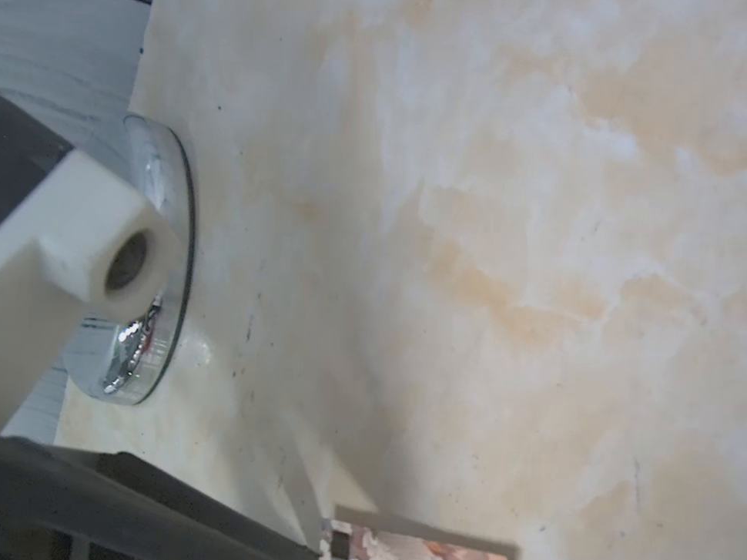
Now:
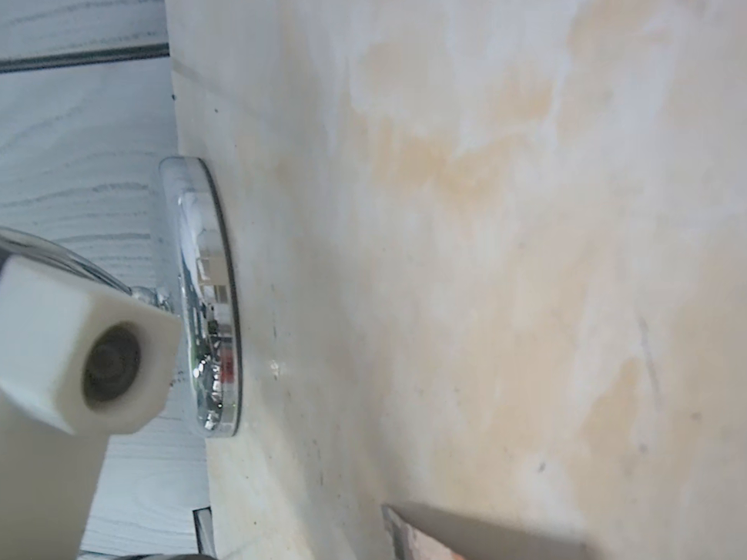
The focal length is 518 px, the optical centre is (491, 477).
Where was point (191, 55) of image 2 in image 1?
[191, 41]
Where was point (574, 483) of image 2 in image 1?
[567, 544]
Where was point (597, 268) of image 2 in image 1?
[613, 422]
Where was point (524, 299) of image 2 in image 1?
[553, 418]
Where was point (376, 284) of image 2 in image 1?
[408, 351]
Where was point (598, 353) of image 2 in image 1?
[603, 470]
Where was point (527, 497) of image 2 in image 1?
[525, 545]
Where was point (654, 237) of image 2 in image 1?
[654, 421]
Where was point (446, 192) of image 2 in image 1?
[501, 322]
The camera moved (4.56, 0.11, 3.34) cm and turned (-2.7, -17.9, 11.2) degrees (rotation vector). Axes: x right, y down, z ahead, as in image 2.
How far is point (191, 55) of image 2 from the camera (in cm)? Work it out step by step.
Match in image 1: (191, 41)
Lens distortion: small, but non-square pixels can throw off triangulation
Depth ≈ 25.6 cm
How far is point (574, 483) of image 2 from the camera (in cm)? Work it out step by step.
Match in image 1: (567, 544)
Lens distortion: small
With the camera's turn undone = (567, 544) rotated by (2.7, 17.9, -11.2) degrees = (755, 490)
Parallax in x = 755 - 574 = 181 px
Pixels from centre = 755 - 491 = 264 px
Depth = (focal length × move right - pixels from centre × move ahead) / parallax = (518 × 4.56 - 264 × 3.34) / 181 = (2362.08 - 881.76) / 181 = 1480.32 / 181 = 8.2 cm
